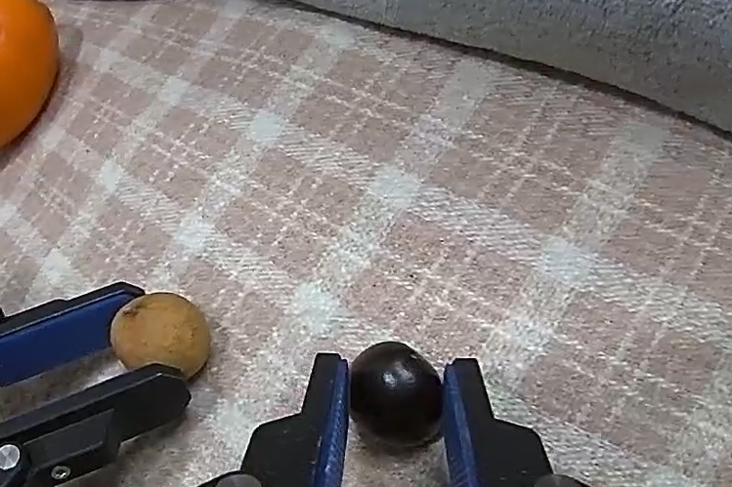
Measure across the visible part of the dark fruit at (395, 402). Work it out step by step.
Actual size: about 2.3 cm
Endpoints: (393, 444), (398, 341)
Size in pixels = sqrt((398 - 393)^2 + (444 - 341)^2) = 103 px
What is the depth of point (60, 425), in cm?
12.0
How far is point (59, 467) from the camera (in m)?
0.115
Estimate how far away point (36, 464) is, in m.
0.112
